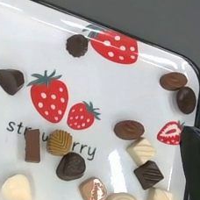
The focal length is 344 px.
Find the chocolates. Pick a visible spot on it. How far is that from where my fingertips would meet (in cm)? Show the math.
Where the fingertips would meet: pixel (80, 136), depth ≈ 14.9 cm
Chocolates: pixel (71, 165), depth ≈ 38.0 cm
Ahead = object depth - fingertip depth = 38.0 - 14.9 = 23.1 cm
Right of the fingertips ≈ -0.8 cm
Down from the fingertips ≈ 6.2 cm
Straight-line distance = √(ahead² + right² + down²) = √(23.1² + (-0.8)² + 6.2²) = 23.9 cm
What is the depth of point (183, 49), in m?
0.484
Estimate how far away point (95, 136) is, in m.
0.412
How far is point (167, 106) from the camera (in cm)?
44.8
